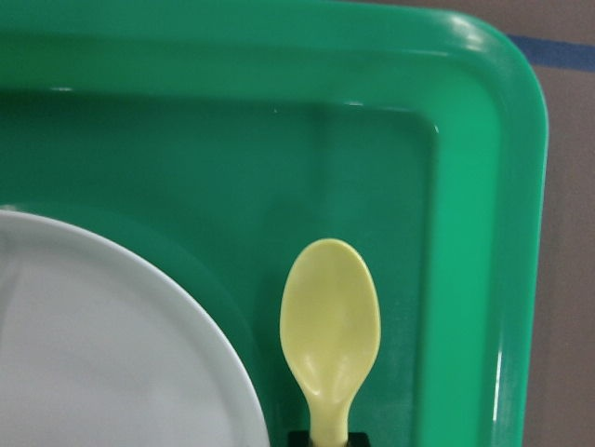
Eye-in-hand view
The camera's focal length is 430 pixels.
The estimated depth of the spot at (158,161) from the camera is 155 millimeters.
The estimated depth of the spot at (477,163) from the camera is 146 millimeters.
The estimated depth of the spot at (43,195) from the camera is 153 millimeters.
The estimated depth of the spot at (365,307) from the camera is 147 millimeters.
The estimated depth of the spot at (145,101) from the camera is 152 millimeters.
The estimated depth of the spot at (4,142) from the camera is 150 millimeters.
The spot at (405,186) has a depth from the camera of 162 millimeters.
The distance separating the spot at (405,186) and the spot at (365,307) is roughly 48 millimeters.
